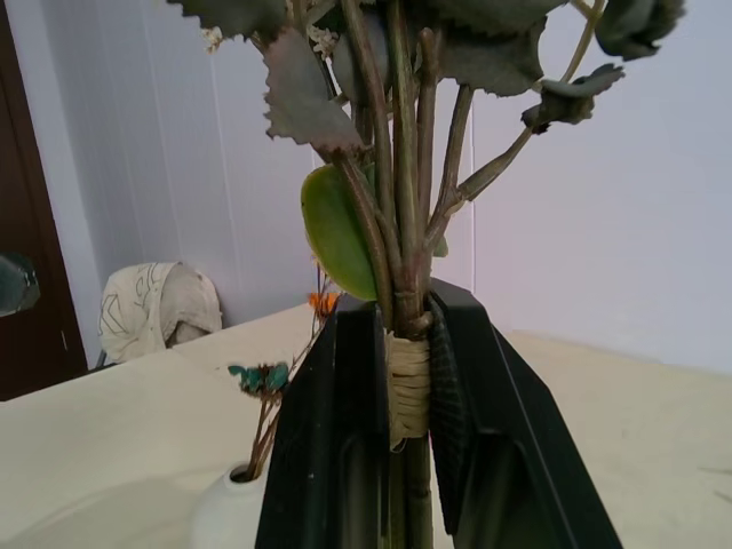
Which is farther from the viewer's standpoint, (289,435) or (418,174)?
(418,174)

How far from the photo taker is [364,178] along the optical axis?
8.1cm

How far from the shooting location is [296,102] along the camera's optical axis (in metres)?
0.078

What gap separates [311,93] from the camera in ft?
0.257

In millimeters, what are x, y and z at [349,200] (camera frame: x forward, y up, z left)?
(83, 13, 2)

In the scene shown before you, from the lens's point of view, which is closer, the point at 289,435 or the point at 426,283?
the point at 289,435

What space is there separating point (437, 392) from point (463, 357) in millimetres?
11

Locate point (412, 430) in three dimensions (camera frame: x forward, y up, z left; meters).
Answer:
(0.084, -0.029, -0.010)

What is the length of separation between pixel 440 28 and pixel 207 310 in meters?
1.321

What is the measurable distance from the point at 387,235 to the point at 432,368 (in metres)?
0.025

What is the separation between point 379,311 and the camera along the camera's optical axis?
0.267 ft

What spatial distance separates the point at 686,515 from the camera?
1.163 ft

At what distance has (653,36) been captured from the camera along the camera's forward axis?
0.288ft

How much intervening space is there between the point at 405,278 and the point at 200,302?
4.284 ft

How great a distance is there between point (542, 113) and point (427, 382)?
0.206ft

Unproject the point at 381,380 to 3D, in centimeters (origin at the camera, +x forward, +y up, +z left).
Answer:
(6.6, -1.6, -0.3)

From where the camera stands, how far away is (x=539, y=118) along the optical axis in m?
0.097

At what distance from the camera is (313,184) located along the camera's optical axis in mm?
85

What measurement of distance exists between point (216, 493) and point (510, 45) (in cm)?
28.4

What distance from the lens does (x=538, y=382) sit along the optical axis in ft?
0.217
